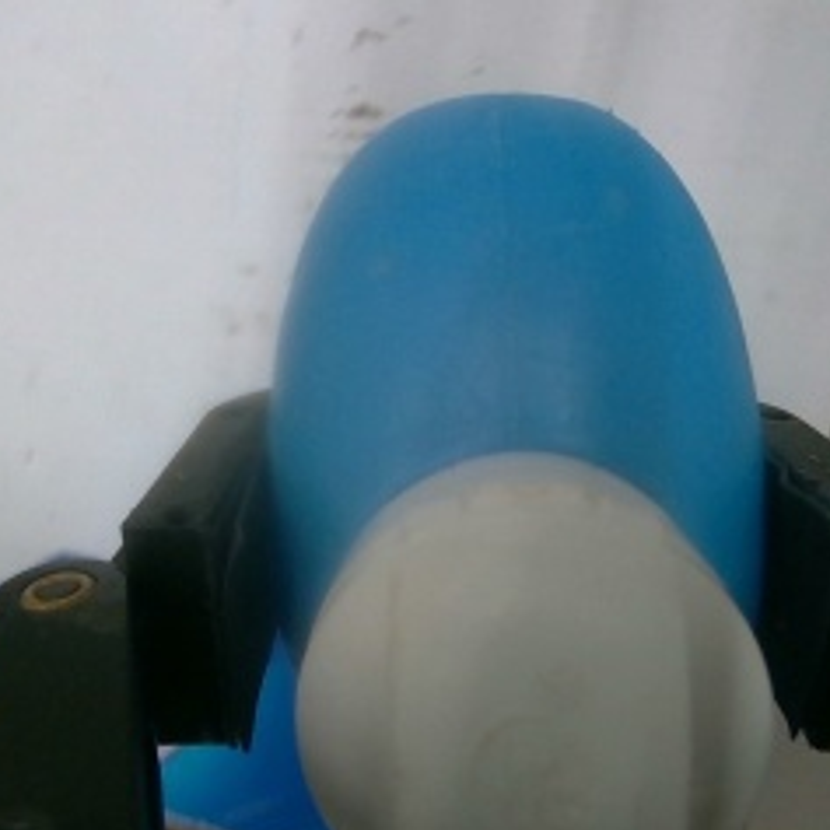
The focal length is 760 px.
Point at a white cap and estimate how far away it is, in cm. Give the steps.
Location: (537, 688)
Opposite edges: (308, 649), (753, 644)
Size in the image = sqrt((753 - 308)^2 + (649 - 644)^2) = 445 px
Real size ≈ 3.7 cm
Distance from the camera = focal length * real size / size in the image = 760 * 3.7 / 445 = 6.3 cm
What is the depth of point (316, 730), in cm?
6.3
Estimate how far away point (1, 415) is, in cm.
43.1
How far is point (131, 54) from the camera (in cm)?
37.6
